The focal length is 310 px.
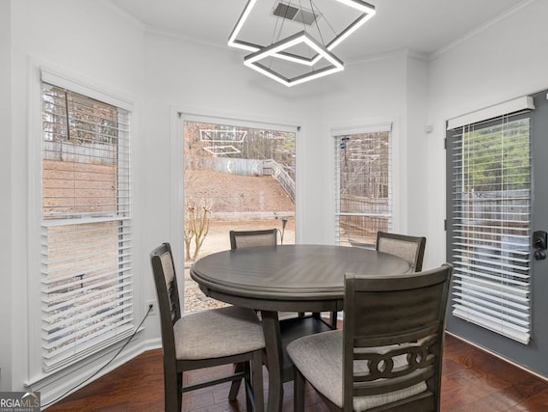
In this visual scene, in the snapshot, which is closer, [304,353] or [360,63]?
[304,353]

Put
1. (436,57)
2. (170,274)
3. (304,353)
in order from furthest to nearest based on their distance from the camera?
(436,57) → (170,274) → (304,353)

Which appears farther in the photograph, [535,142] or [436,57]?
[436,57]

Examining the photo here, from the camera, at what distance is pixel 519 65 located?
7.54 feet

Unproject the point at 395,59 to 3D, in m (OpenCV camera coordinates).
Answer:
(1.27, -1.52, 3.12)

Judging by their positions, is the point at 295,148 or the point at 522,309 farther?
the point at 295,148

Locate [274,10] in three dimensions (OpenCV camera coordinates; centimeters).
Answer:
(0, -159, 248)

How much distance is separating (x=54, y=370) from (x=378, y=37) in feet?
12.1

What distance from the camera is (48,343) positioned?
2017 millimetres

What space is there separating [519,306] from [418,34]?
2.49 m

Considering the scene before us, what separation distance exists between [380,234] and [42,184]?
2.47 m

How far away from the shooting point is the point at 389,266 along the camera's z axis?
177cm

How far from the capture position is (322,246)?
8.38ft

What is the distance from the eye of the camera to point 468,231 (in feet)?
9.02

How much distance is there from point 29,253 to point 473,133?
3.51 m

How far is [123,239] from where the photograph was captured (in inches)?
102

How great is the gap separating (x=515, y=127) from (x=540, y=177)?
44 cm

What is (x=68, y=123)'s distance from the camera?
2.21m

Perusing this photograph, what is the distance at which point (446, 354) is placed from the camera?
2540mm

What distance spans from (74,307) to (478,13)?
151 inches

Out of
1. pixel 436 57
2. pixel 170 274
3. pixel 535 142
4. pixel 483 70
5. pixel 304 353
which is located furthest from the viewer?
pixel 436 57

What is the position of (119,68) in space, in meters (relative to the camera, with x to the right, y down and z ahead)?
(-1.24, -1.11, 2.53)

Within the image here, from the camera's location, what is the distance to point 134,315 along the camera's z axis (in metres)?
2.65
